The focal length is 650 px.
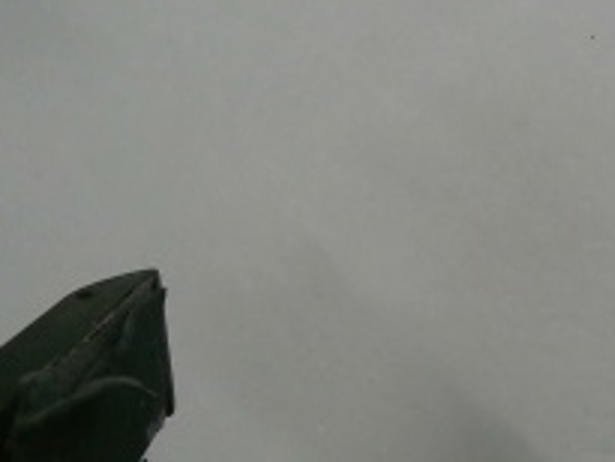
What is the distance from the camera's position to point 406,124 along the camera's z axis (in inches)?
7.93

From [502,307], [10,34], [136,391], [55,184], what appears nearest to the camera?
[136,391]

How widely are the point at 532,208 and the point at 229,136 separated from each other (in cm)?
9.4

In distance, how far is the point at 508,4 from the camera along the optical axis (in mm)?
224

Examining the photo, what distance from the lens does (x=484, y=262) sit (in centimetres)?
17.2

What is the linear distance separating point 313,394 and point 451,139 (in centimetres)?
8.8

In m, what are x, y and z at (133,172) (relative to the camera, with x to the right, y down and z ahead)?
(-0.051, -0.017, 0.206)

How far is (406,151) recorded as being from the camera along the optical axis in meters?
0.196

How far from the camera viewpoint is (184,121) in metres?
0.214

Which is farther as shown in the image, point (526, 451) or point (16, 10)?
point (16, 10)

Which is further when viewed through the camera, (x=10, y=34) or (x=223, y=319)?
(x=10, y=34)

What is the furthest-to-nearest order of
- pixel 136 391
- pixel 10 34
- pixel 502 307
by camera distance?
pixel 10 34, pixel 502 307, pixel 136 391

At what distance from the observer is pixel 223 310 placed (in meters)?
0.176

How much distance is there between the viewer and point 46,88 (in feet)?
0.752

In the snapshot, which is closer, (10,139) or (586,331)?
(586,331)

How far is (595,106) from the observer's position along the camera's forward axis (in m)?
0.195

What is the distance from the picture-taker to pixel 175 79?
0.224 m

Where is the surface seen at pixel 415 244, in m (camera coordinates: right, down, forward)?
(0.030, 0.004, 0.178)

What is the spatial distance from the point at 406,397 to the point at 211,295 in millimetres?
59

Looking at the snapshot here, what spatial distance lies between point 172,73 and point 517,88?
113mm

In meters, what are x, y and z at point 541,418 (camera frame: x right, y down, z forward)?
(0.056, 0.045, 0.148)

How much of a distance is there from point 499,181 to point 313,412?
3.33 inches

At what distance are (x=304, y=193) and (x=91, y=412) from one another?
4.91 inches
